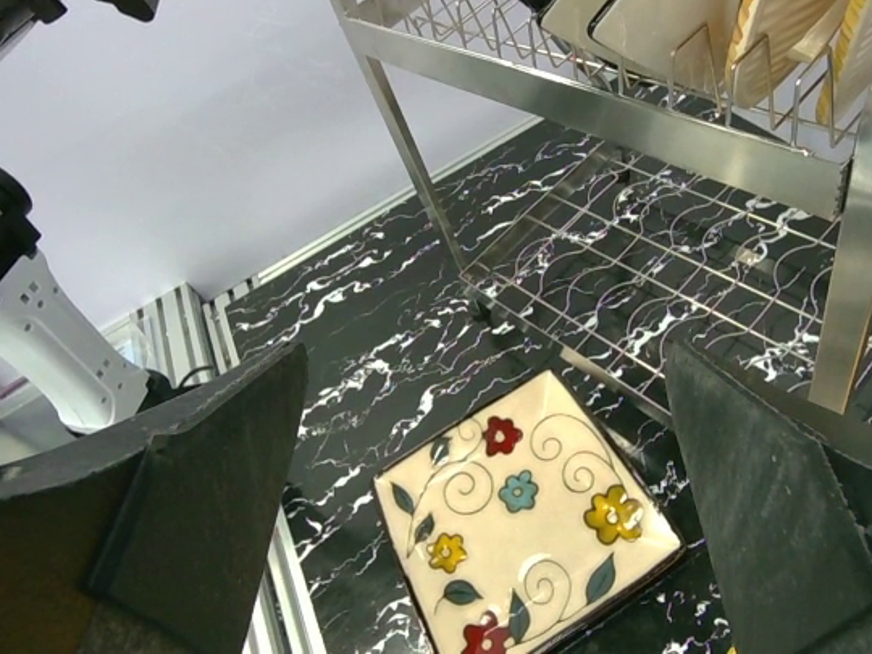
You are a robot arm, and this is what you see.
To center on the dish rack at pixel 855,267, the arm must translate right.
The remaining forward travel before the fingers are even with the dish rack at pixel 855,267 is 9.7 cm.
